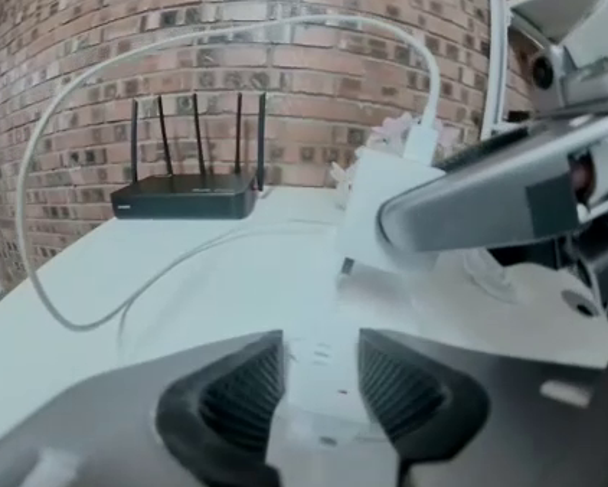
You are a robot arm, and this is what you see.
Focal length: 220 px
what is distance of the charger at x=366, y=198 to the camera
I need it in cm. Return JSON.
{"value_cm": 9.7}
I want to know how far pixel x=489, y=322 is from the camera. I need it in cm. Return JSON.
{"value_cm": 16.7}
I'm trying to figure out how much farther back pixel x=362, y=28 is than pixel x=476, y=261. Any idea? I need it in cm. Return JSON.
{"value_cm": 13.4}
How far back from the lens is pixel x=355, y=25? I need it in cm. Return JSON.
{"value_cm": 38.0}
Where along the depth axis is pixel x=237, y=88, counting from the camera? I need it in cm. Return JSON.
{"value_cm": 44.2}
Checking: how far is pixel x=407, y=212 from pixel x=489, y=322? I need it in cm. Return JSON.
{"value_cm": 18.6}
